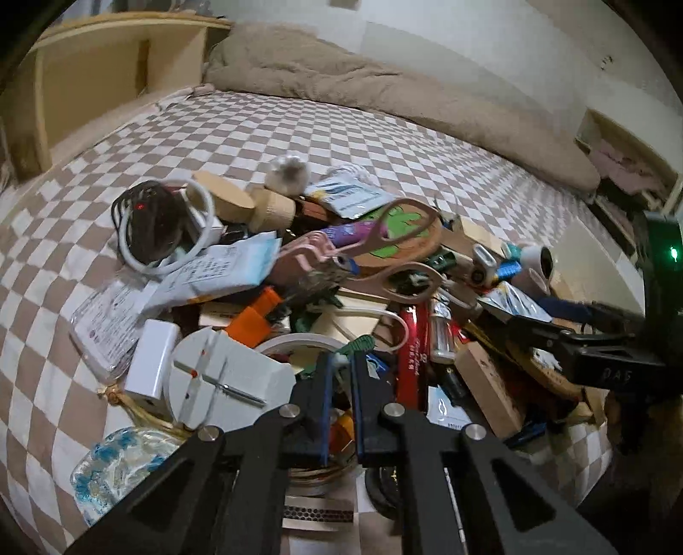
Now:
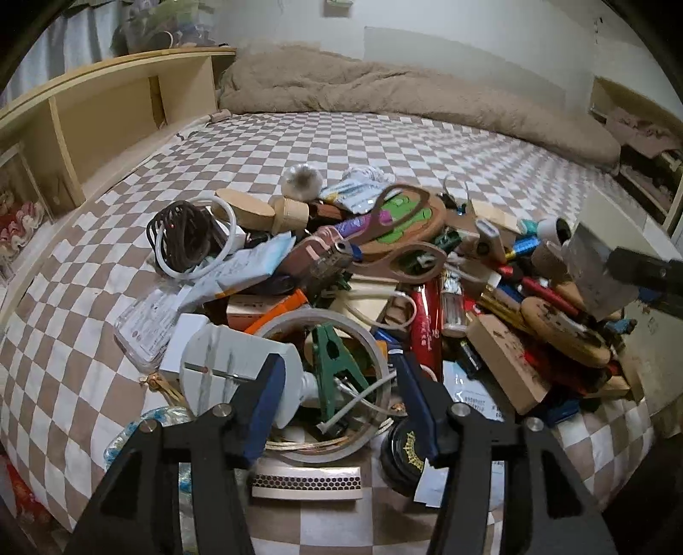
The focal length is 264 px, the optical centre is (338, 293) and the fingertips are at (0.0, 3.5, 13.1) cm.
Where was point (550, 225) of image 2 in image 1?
[534, 253]
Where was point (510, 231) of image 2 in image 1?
[496, 255]
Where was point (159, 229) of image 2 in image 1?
[125, 210]
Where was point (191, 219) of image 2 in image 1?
[163, 202]
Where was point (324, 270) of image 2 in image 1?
[316, 283]
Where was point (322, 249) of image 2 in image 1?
[315, 260]
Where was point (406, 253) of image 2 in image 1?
[401, 271]
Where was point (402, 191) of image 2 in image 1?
[408, 207]
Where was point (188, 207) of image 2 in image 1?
[161, 188]
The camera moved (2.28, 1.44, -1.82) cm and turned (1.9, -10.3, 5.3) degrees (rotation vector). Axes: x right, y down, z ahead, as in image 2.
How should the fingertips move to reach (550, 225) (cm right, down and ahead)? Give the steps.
Same point in image 1: (534, 253)
Lens distortion: too large to triangulate
Depth by eye ≈ 20.7 cm
Right of the camera ≈ 22.5 cm
Down from the camera ≈ -7.2 cm
Offset = (right, down, depth) - fingertips = (22.5, -7.2, 20.7) - (0.0, 3.5, 13.1) = (22.5, -10.7, 7.6) cm
Between the fingers? no
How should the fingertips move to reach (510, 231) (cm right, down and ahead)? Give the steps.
Same point in image 1: (496, 255)
Lens distortion: too large to triangulate
Depth by eye ≈ 23.1 cm
Right of the camera ≈ 18.2 cm
Down from the camera ≈ -6.5 cm
Offset = (right, down, depth) - fingertips = (18.2, -6.5, 23.1) - (0.0, 3.5, 13.1) = (18.2, -10.0, 10.0) cm
Between the fingers? no
